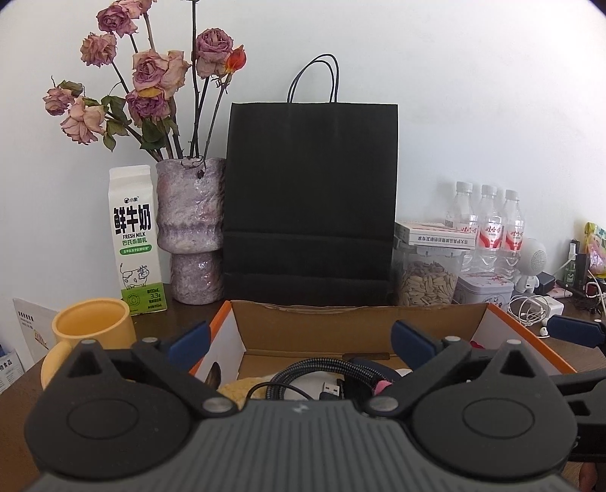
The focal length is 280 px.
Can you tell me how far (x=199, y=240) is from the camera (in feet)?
1.345

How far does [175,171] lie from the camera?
0.378 m

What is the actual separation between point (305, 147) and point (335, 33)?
0.282m

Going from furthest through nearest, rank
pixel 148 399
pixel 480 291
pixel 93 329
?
1. pixel 480 291
2. pixel 93 329
3. pixel 148 399

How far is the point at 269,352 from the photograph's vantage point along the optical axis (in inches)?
12.51

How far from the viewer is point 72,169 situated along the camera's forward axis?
0.506m

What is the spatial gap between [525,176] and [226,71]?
2.010 feet

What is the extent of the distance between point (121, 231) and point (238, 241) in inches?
7.13

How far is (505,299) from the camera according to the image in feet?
1.289

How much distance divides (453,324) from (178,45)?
69.8cm

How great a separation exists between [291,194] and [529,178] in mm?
534

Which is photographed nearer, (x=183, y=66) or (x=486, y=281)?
(x=183, y=66)

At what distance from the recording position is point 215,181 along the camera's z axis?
41.0 cm

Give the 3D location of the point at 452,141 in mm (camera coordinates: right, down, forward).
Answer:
(292, -216, 462)

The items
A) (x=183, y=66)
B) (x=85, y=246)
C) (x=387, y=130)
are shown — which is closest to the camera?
(x=183, y=66)

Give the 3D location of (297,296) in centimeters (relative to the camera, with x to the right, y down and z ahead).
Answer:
(-0.6, 6.7, 42.8)

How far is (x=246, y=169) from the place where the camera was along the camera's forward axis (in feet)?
1.297

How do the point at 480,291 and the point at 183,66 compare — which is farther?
the point at 480,291

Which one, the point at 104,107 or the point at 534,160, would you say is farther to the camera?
the point at 534,160

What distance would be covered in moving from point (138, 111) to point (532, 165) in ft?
2.473

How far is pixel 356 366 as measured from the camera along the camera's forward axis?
20.7cm

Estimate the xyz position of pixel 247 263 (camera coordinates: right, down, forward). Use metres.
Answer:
(-0.082, 0.016, 0.425)

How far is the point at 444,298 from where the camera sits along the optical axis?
409mm
